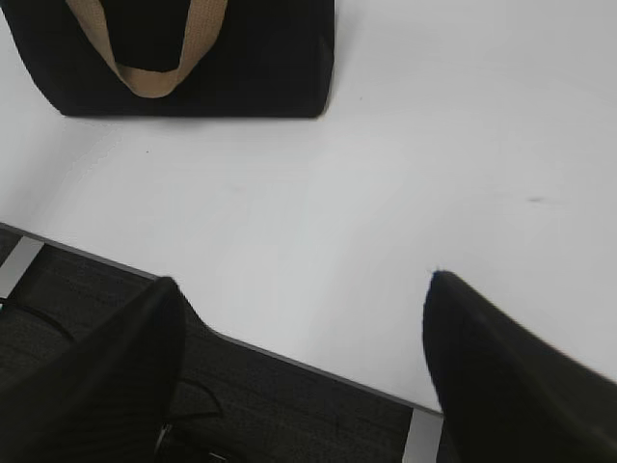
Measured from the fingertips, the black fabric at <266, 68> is 12.1 in away.
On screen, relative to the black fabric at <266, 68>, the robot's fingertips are lower.
